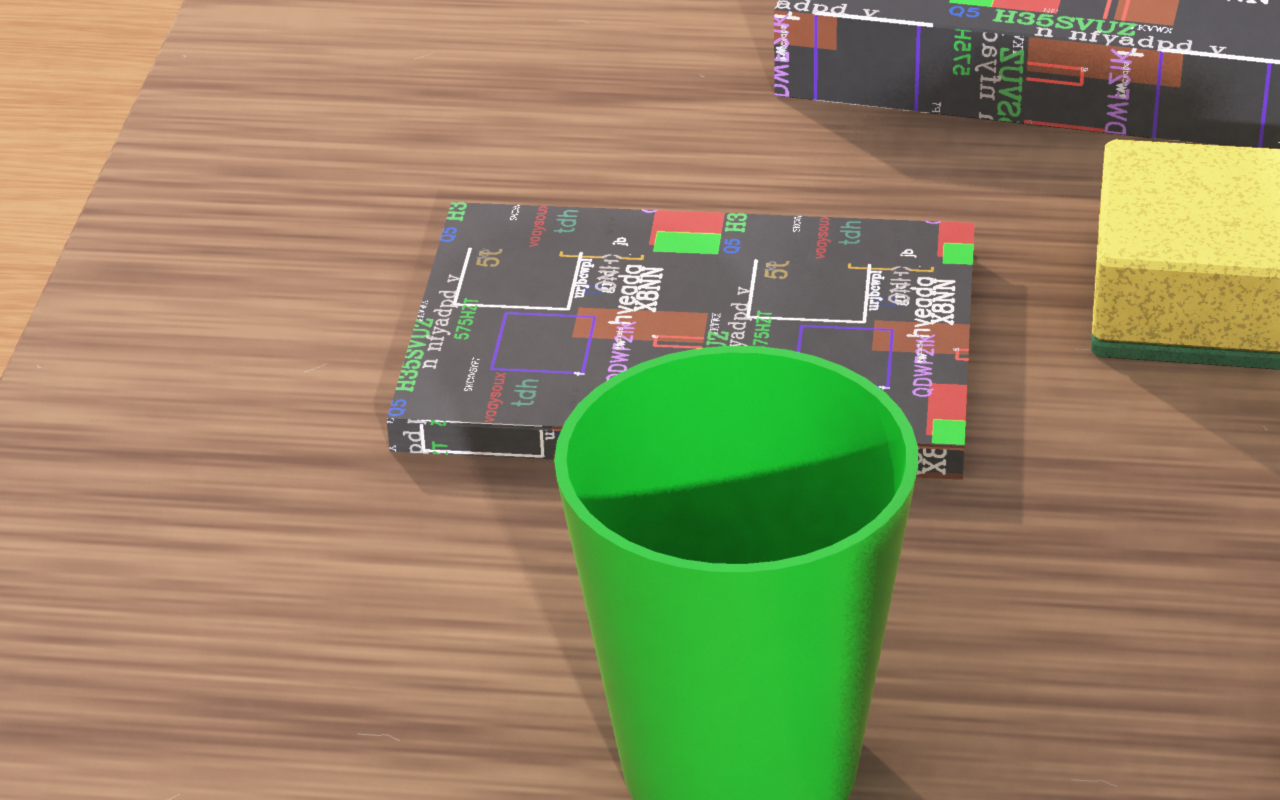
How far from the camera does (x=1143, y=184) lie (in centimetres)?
96.5

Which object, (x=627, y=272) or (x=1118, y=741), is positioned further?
(x=627, y=272)

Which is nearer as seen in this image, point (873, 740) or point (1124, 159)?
point (873, 740)

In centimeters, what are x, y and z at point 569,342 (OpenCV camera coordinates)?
(-2.3, -1.8, 94.9)

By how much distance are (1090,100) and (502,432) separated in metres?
0.272

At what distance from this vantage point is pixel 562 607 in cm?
86.5

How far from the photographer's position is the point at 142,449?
0.931 metres

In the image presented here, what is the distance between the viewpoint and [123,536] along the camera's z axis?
0.897 meters

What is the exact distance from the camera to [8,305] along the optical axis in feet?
8.142

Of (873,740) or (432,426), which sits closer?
(873,740)

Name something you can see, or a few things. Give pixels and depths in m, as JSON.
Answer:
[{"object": "book", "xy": [670, 289], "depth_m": 0.970}]

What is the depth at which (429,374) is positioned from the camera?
937 millimetres

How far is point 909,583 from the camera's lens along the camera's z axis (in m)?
0.869

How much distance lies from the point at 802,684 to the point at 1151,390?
243 mm

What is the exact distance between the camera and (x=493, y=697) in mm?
836

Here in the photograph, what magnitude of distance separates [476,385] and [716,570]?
0.779ft

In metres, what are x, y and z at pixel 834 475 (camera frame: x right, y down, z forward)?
(0.052, 0.020, 0.786)

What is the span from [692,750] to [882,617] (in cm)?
6.0
